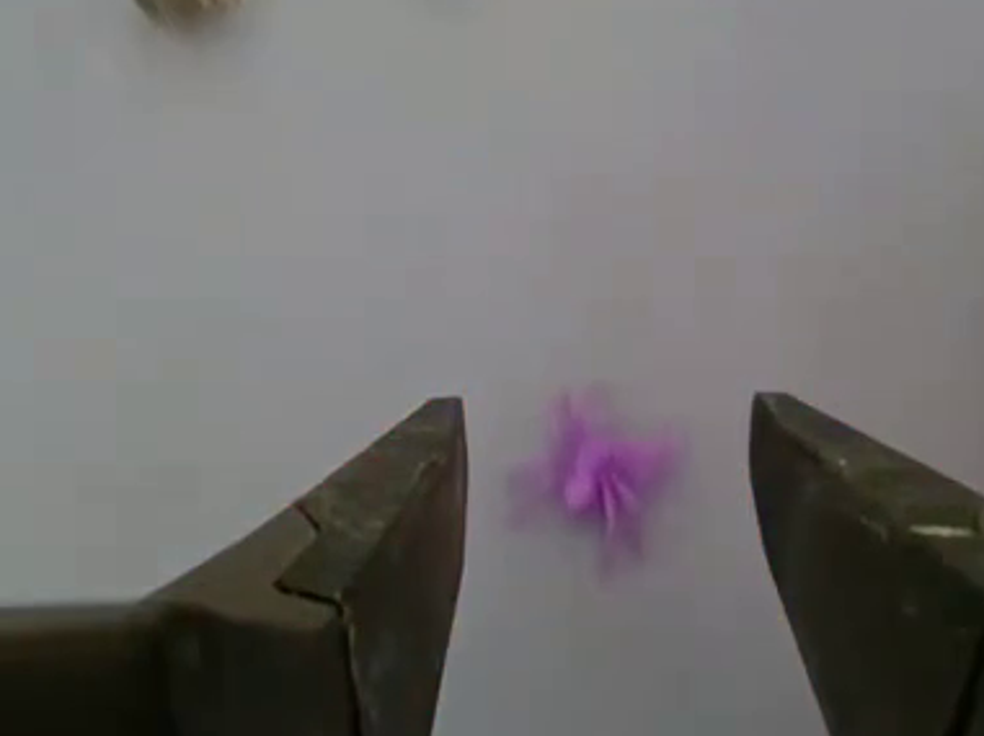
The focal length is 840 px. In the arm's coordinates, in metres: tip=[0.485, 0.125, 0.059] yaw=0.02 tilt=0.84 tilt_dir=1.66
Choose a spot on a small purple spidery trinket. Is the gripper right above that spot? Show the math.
Small purple spidery trinket: pixel (597, 471)
Where the gripper would land: (596, 540)
Gap right in the image ≈ 0.001 m
Gap up in the image ≈ 0.012 m
Image right, in the arm's axes = (cos(yaw), sin(yaw)) = (cos(0.02), sin(0.02)) = (1.000, 0.020)
Image up, in the arm's axes = (-sin(yaw), cos(yaw)) = (-0.020, 1.000)
Move = gap right · image right + gap up · image up = 0.001 · (1.000, 0.020) + 0.012 · (-0.020, 1.000) = (0.001, 0.012) m
Target = tip + move = (0.485, 0.125) + (0.001, 0.012) = (0.486, 0.137) m
Length of the move = √(0.001² + 0.012²) = 0.012 m
Lined up (within 0.02 m)? 0.012 < 0.02, so yes
